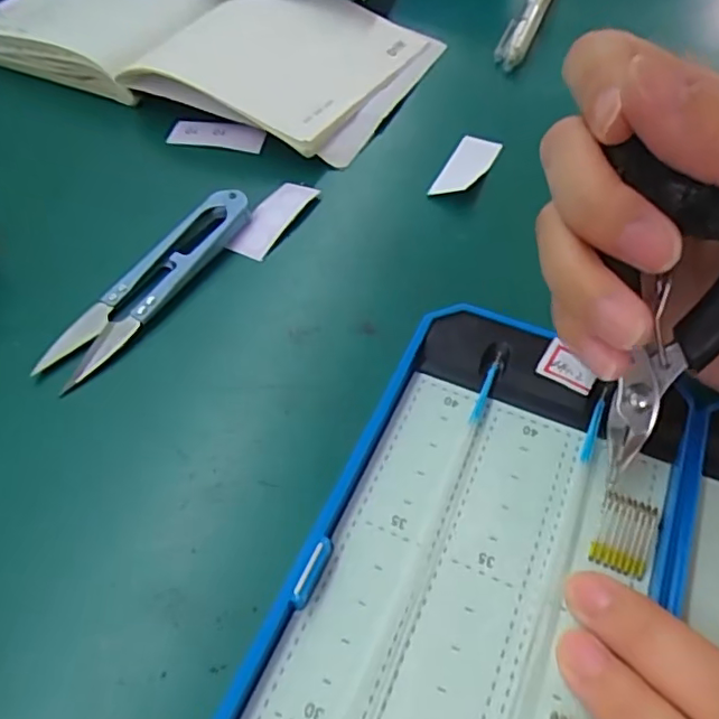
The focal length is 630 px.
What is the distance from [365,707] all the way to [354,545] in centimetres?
3.9

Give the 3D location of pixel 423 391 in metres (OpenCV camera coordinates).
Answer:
(0.021, 0.010, 0.204)

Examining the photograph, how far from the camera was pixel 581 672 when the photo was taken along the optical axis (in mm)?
146

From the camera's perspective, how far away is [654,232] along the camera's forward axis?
5.58 inches

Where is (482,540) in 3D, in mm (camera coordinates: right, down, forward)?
(34, 50, 175)

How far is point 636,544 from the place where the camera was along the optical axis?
16.9cm

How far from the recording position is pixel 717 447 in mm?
186

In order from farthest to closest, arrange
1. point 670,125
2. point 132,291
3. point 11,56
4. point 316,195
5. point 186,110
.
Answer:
point 11,56 → point 186,110 → point 316,195 → point 132,291 → point 670,125

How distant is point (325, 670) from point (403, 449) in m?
0.064

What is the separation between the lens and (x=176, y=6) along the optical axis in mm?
351

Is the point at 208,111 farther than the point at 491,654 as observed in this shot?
Yes

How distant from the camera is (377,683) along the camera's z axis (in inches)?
6.08

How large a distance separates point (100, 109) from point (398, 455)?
254 mm

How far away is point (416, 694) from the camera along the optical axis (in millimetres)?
153

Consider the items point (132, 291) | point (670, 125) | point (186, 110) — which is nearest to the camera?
point (670, 125)

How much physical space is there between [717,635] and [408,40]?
31.4 cm

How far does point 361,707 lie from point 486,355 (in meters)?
0.108

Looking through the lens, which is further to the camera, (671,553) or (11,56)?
(11,56)

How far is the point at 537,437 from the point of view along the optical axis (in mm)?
193

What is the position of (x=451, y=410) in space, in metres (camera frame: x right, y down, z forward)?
(0.029, 0.016, 0.200)

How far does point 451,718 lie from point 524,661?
0.074ft

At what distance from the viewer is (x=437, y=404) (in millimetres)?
201

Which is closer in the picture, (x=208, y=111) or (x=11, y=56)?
(x=208, y=111)
